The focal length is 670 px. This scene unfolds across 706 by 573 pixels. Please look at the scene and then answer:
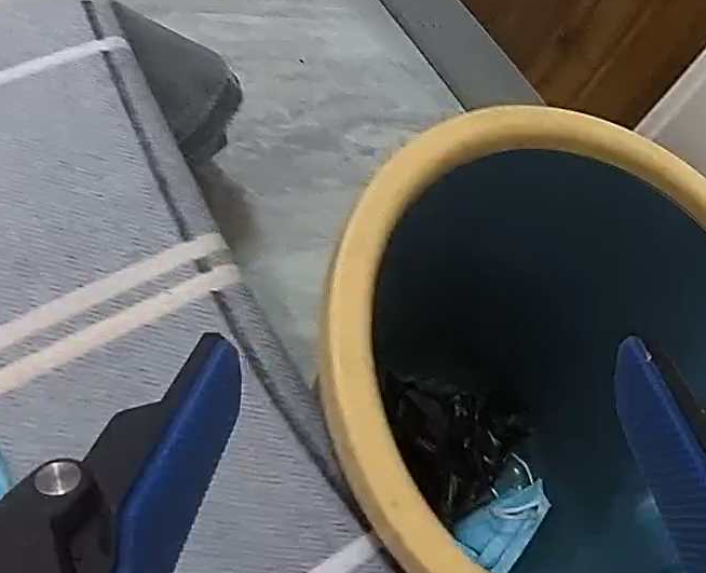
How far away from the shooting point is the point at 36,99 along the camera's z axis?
26.5 cm

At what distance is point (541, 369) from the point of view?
45.5 centimetres

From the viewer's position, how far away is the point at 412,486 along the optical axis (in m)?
0.206

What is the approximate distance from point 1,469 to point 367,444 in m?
0.123

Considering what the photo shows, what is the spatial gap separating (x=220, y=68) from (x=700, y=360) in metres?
0.350

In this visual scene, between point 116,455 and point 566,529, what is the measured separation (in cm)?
42.2

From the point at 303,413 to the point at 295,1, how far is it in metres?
0.578

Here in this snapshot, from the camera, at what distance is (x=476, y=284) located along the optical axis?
1.309 ft

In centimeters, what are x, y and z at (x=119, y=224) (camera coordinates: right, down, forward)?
(-9.3, -2.2, 25.2)

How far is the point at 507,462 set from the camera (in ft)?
1.597

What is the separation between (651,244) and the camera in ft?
1.139

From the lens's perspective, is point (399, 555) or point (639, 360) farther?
point (399, 555)

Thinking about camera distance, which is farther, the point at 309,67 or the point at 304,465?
the point at 309,67

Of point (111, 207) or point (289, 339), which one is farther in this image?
point (289, 339)

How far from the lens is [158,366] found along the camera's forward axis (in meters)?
0.233

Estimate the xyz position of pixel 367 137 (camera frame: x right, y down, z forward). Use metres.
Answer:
(0.013, -0.143, 0.630)

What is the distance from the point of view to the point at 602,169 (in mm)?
326
